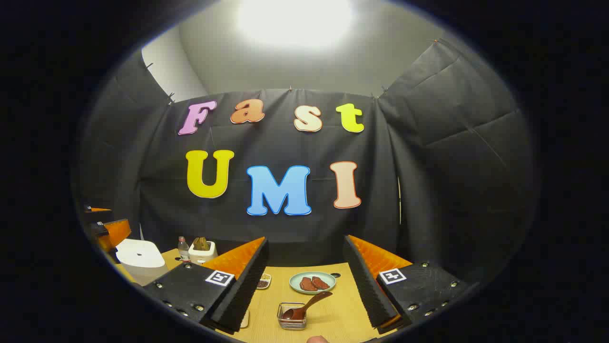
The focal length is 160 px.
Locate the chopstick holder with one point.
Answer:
(291, 318)

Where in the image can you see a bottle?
(183, 250)

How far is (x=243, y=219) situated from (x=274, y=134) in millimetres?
584

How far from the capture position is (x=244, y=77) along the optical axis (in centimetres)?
180.5

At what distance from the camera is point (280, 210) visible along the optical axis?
0.77 metres

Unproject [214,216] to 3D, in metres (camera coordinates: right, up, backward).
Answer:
(-0.500, -0.267, -0.707)

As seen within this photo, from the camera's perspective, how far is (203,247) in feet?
1.67

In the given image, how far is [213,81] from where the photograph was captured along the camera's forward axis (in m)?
1.76

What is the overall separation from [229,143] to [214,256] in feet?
2.34

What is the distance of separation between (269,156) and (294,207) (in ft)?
1.14

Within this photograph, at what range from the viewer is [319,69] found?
162.1 cm

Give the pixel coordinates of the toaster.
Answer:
[201, 255]

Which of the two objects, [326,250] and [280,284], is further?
[326,250]

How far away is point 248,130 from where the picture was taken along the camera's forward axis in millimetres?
872

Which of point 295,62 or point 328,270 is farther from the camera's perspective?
point 295,62

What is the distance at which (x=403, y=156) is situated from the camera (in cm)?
80.8

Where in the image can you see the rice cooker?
[140, 257]

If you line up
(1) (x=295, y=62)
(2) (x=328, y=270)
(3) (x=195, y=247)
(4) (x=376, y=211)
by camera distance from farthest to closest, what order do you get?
1. (1) (x=295, y=62)
2. (4) (x=376, y=211)
3. (2) (x=328, y=270)
4. (3) (x=195, y=247)

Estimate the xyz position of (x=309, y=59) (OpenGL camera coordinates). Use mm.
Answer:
(66, 1727, -1474)

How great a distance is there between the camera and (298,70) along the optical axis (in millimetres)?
1663

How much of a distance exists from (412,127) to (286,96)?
933mm
